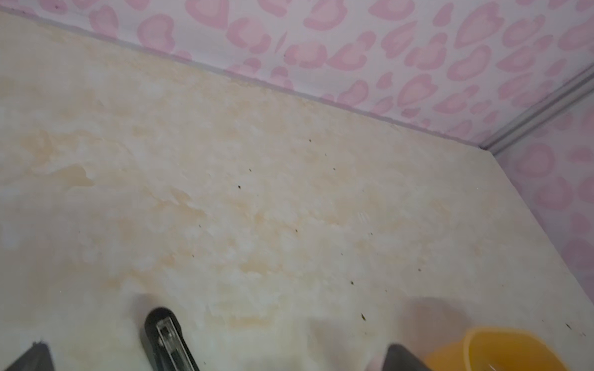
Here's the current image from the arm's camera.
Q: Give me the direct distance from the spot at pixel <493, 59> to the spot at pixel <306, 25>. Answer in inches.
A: 14.5 inches
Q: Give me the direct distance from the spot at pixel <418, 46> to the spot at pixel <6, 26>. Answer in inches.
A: 24.7 inches
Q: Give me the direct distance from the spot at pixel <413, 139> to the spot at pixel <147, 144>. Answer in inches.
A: 20.9 inches
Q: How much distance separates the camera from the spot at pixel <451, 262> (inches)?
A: 22.2 inches
